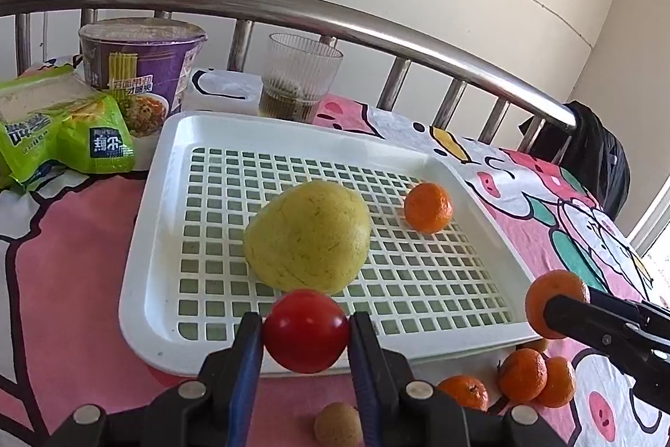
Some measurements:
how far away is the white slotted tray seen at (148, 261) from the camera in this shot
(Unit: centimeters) The camera is 17.8 centimeters from the white slotted tray seen at (148, 261).
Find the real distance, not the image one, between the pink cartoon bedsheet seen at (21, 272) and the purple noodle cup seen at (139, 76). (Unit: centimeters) That's roughly 19.6 centimeters.
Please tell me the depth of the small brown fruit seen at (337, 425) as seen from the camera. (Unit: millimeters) Somewhere near 156 millimeters.
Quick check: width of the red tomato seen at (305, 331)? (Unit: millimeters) Roughly 28 millimeters.
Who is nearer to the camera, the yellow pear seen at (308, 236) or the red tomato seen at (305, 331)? I'd say the red tomato.
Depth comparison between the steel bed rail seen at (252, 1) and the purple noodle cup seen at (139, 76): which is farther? The steel bed rail is farther.
